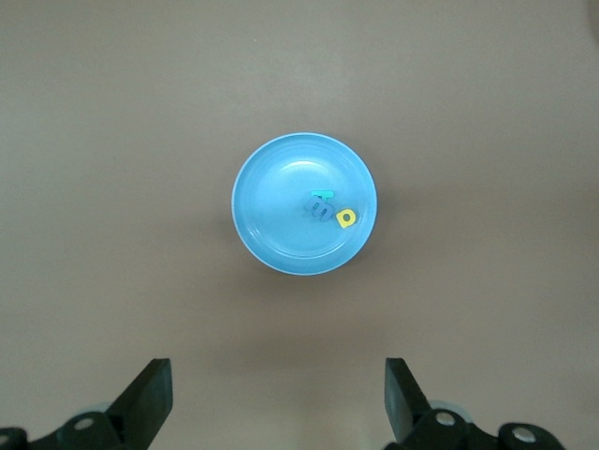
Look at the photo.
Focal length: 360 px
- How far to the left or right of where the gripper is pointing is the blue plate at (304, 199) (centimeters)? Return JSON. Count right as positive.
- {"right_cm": 1.3}
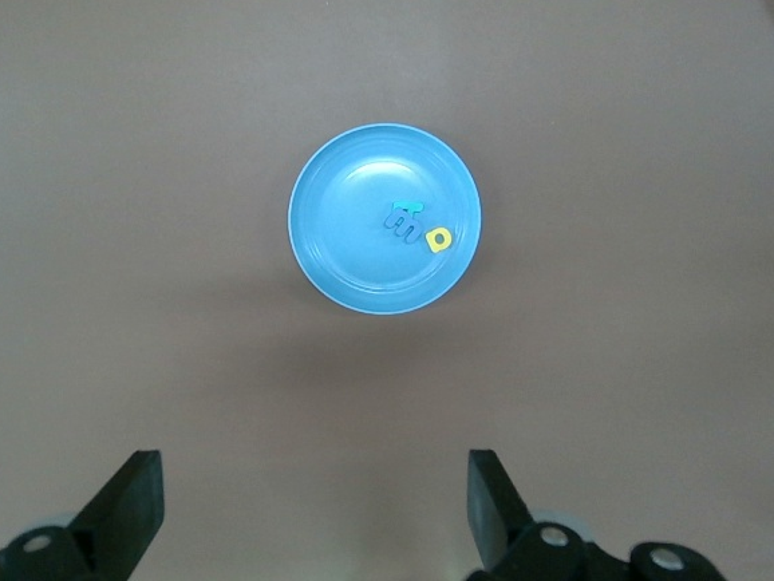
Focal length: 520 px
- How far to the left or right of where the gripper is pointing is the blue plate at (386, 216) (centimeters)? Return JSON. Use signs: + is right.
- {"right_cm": 4.8}
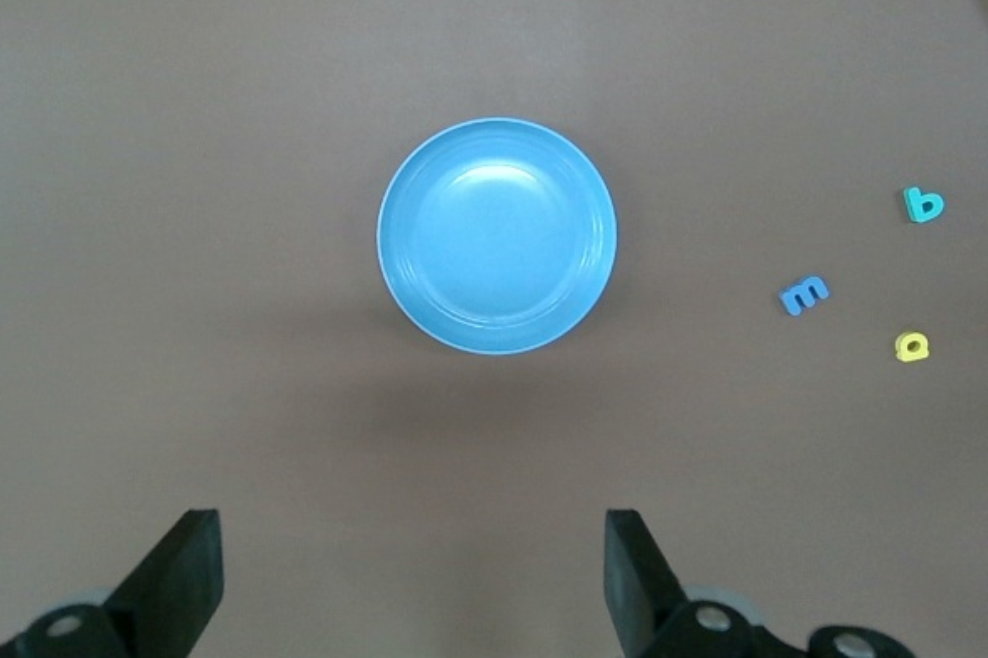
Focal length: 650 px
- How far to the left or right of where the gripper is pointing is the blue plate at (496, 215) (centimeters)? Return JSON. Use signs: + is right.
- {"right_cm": 4.4}
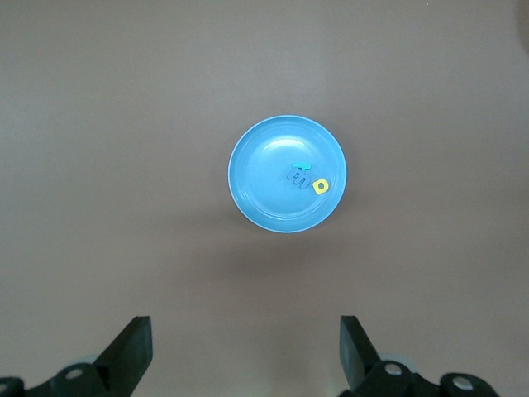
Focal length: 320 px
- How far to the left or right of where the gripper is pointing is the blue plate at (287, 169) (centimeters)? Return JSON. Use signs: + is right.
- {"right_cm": 4.4}
